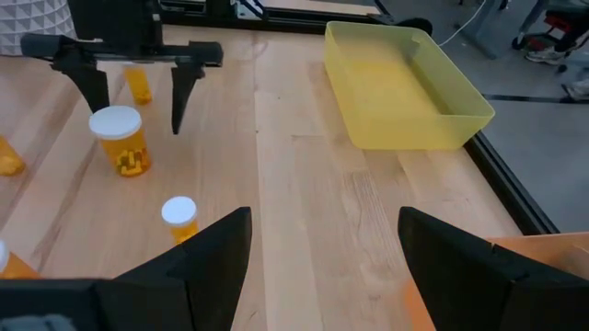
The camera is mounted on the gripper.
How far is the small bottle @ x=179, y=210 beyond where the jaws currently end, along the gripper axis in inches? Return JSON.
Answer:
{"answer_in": 4.5}
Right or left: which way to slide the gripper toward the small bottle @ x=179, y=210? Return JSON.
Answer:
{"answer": "left"}
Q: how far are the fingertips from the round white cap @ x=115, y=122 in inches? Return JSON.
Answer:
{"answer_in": 10.3}
